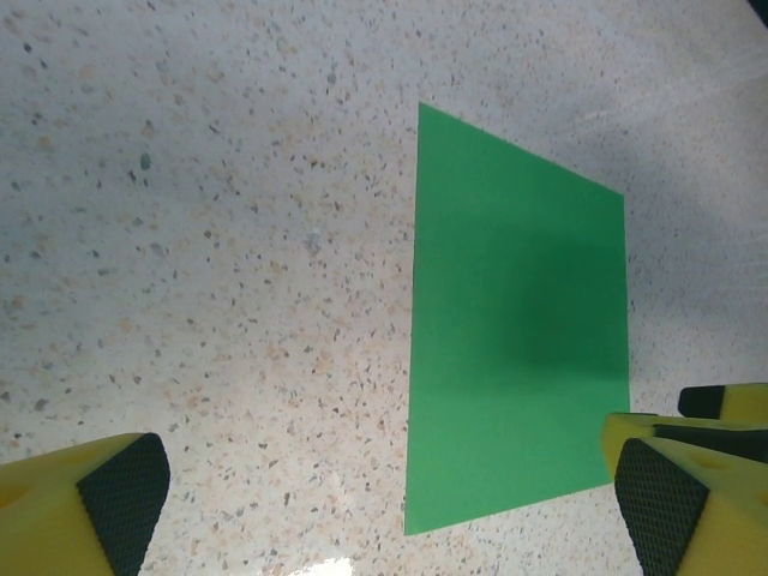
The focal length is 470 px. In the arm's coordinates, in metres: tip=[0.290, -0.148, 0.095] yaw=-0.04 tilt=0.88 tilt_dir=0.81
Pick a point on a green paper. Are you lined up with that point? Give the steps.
Green paper: at (521, 354)
Where the gripper would land if lowered straight down: (237, 414)
Gap right in the picture ≈ 0.154 m
Gap up in the picture ≈ 0.021 m
Picture right, in the arm's axes = (cos(yaw), sin(yaw)) = (cos(-0.04), sin(-0.04)) = (0.999, -0.040)
Picture up, in the arm's axes = (-sin(yaw), cos(yaw)) = (0.040, 0.999)
Move = gap right × picture right + gap up × picture up = 0.154 × (0.999, -0.040) + 0.021 × (0.040, 0.999) = (0.155, 0.015) m
New position = tip + move = (0.290, -0.148) + (0.155, 0.015) = (0.445, -0.133) m
Distance to move = √(0.155² + 0.015²) = 0.156 m
Lined up (within 0.02 m)? 0.156 ≥ 0.02, so no
